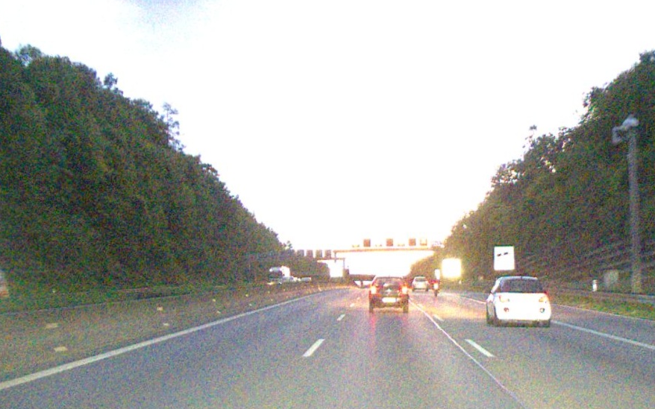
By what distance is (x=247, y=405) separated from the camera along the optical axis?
554 inches

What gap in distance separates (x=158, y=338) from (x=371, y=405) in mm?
14735

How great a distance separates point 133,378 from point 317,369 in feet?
10.2

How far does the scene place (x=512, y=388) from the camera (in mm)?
15949

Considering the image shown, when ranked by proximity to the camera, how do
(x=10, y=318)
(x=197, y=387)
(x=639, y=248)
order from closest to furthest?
(x=197, y=387) → (x=10, y=318) → (x=639, y=248)

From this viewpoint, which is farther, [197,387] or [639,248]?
[639,248]

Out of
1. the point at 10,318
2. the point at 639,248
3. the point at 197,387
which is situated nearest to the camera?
the point at 197,387

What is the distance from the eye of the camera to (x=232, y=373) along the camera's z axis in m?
18.5

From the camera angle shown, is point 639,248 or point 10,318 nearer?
point 10,318

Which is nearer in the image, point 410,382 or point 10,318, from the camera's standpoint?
point 410,382

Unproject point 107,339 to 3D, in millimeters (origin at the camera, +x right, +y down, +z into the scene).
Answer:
(-4512, 2660, 25046)

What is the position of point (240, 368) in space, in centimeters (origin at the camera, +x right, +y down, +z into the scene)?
(-140, 253, 1947)

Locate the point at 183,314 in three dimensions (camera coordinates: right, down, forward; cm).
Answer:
(-418, 306, 3535)

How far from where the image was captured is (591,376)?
1769cm

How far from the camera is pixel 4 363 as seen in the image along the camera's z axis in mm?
18386

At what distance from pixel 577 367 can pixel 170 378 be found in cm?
661

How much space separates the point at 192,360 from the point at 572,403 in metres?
9.11

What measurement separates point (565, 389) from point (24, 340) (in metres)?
9.07

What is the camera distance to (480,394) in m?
15.1

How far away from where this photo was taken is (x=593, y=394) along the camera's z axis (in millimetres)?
15045

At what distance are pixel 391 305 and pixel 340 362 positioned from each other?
26287 mm

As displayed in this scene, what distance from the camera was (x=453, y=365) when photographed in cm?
1992

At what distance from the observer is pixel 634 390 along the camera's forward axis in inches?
612
